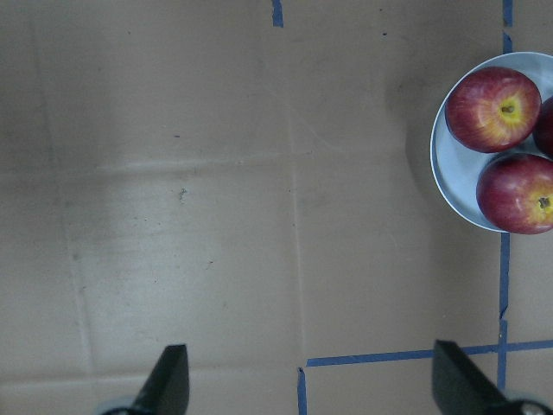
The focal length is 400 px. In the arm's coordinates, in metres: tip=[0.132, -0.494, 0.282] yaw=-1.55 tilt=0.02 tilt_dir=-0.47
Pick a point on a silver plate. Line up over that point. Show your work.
Silver plate: pixel (445, 173)
Spot straight below the gripper: (287, 236)
Gap right in the image ~ 0.170 m
Gap up in the image ~ 0.064 m
Image right, in the arm's axes = (cos(yaw), sin(yaw)) = (cos(-1.55), sin(-1.55)) = (0.021, -1.000)
Image up, in the arm's axes = (-sin(yaw), cos(yaw)) = (1.000, 0.021)
Move = gap right * image right + gap up * image up = 0.170 * (0.021, -1.000) + 0.064 * (1.000, 0.021) = (0.068, -0.169) m
New position = tip + move = (0.132, -0.494) + (0.068, -0.169) = (0.200, -0.663) m
Length of the move = sqrt(0.068**2 + (-0.169)**2) = 0.182 m
Lined up before moving (within 0.02 m)? 0.182 >= 0.02, so no
